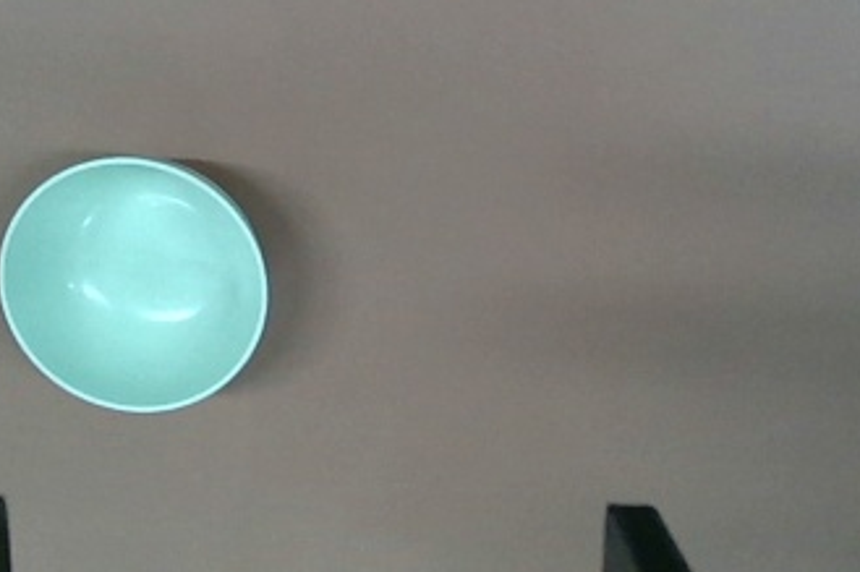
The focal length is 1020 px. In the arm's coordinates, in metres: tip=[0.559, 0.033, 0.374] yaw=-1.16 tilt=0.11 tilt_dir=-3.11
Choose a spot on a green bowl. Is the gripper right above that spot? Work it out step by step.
Green bowl: at (129, 265)
Spot straight below the gripper: (384, 117)
Offset right in the image ≈ -0.140 m
Offset up in the image ≈ -0.081 m
Image right, in the arm's axes = (cos(yaw), sin(yaw)) = (cos(-1.16), sin(-1.16)) = (0.399, -0.917)
Image up, in the arm's axes = (-sin(yaw), cos(yaw)) = (0.917, 0.399)
Move = offset right · image right + offset up · image up = -0.140 · (0.399, -0.917) + (-0.081) · (0.917, 0.399) = (-0.130, 0.096) m
Target = tip + move = (0.559, 0.033) + (-0.130, 0.096) = (0.429, 0.129) m
Length of the move = √((-0.130)² + 0.096²) = 0.162 m
Lined up (within 0.02 m)? 0.162 ≥ 0.02, so no
